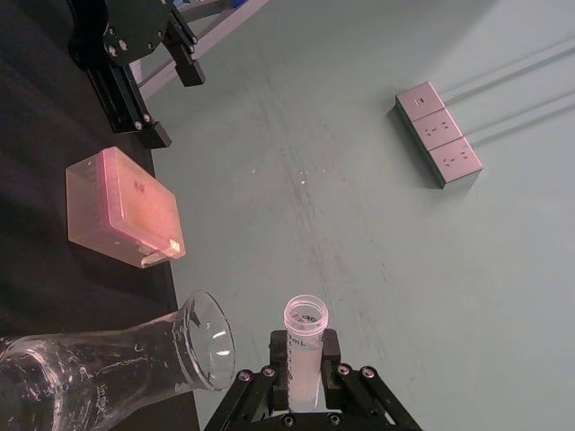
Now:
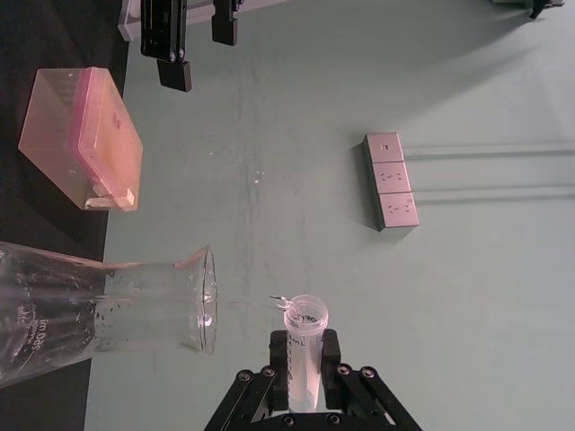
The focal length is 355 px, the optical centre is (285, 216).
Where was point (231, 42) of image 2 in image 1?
[200, 82]
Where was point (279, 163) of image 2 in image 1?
[319, 157]
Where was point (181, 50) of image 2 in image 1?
[146, 115]
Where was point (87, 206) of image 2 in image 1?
[144, 264]
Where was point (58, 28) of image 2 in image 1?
[73, 126]
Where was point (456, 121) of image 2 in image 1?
[493, 42]
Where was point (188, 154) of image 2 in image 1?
[233, 180]
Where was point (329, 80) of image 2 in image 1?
[341, 57]
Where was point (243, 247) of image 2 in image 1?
[310, 248]
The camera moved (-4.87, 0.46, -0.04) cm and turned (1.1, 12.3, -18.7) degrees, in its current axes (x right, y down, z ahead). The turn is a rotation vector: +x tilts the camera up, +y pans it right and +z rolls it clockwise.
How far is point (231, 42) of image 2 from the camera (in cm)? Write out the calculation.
Match in image 1: (200, 82)
Lens distortion: small
With the camera's turn undone = (200, 82) rotated by (-1.1, -12.3, 18.7) degrees = (167, 47)
Disparity in x = 167 - 231 = -64 px
Pixels from centre = 167 - 285 = -118 px
Depth = (focal length * move right - pixels from centre * move ahead) / disparity = (355 * (-4.87) - (-118) * (-0.04)) / (-64) = (-1728.85 - 4.72) / (-64) = -1733.57 / (-64) = 27.1 cm
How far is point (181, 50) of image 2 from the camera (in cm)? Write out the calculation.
Match in image 1: (146, 115)
Lens distortion: small
With the camera's turn undone = (146, 115) rotated by (-1.1, -12.3, 18.7) degrees = (96, 56)
Disparity in x = 96 - 181 = -85 px
Pixels from centre = 96 - 285 = -189 px
Depth = (focal length * move right - pixels from centre * move ahead) / disparity = (355 * (-4.87) - (-189) * (-0.04)) / (-85) = (-1728.85 - 7.56) / (-85) = -1736.41 / (-85) = 20.4 cm
